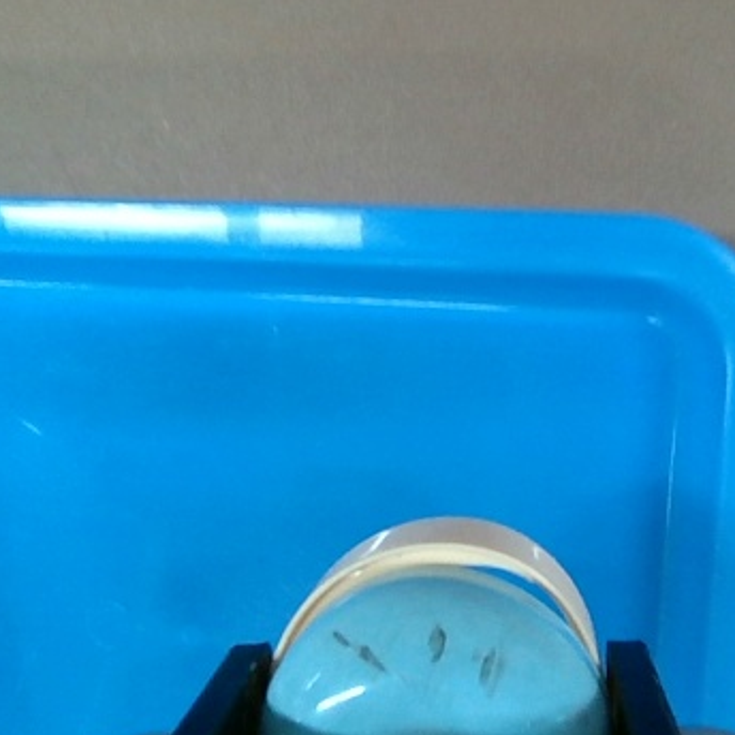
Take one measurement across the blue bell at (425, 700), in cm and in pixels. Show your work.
Physical size: about 5.3 cm
Endpoints: (266, 700), (605, 700)
Size in the image = 605 - 266 = 339 px
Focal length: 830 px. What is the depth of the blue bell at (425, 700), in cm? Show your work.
Distance = focal length * physical size / size in the image = 830 * 5.3 / 339 = 13.0 cm
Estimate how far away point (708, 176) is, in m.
0.209
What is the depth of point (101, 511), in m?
0.260
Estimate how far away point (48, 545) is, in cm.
26.6
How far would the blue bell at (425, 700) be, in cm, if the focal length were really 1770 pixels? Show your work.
Distance = focal length * physical size / size in the image = 1770 * 5.3 / 339 = 27.7 cm
